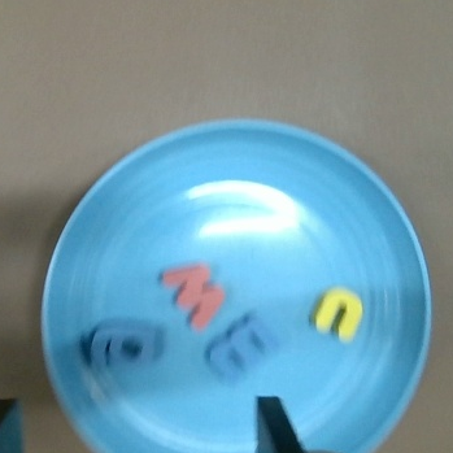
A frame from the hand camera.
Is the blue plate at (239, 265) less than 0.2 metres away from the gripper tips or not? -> Yes.
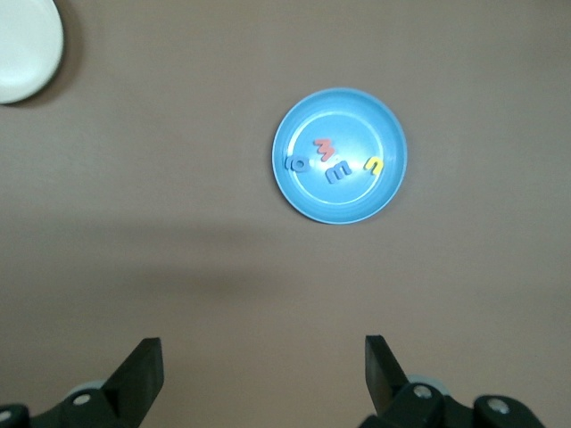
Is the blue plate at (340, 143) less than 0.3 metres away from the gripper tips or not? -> No.
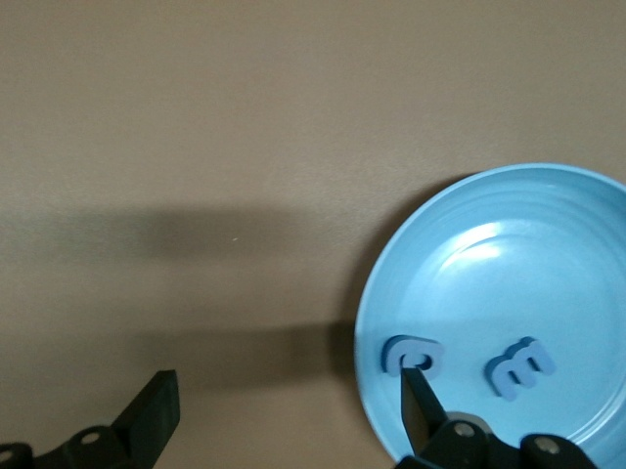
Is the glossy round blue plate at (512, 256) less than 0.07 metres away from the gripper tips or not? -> No.
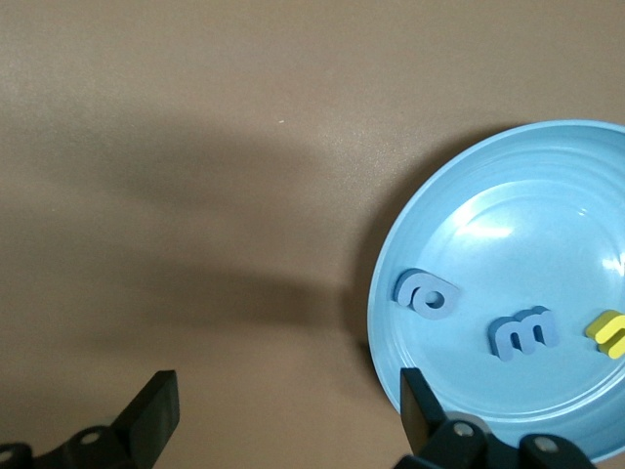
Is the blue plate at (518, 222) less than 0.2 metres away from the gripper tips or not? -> Yes.
